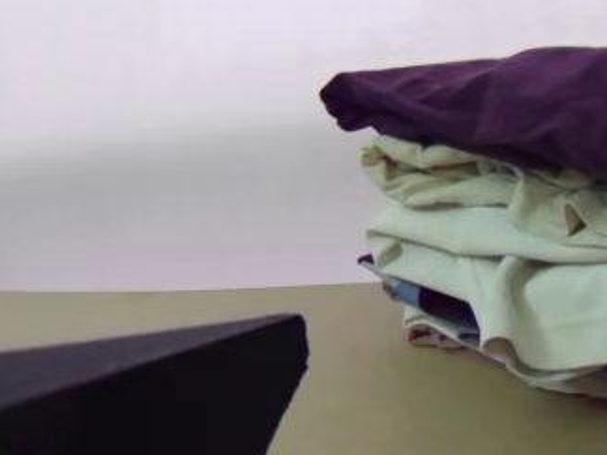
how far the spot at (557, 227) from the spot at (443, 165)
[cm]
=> Roughly 9.9 cm.
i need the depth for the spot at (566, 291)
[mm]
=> 296 mm from the camera.
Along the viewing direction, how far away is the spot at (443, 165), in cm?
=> Approximately 38.4 cm.
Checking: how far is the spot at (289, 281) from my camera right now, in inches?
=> Somewhere near 28.2 in.
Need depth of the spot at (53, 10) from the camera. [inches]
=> About 28.1 in.
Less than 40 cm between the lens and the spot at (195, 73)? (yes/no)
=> No.
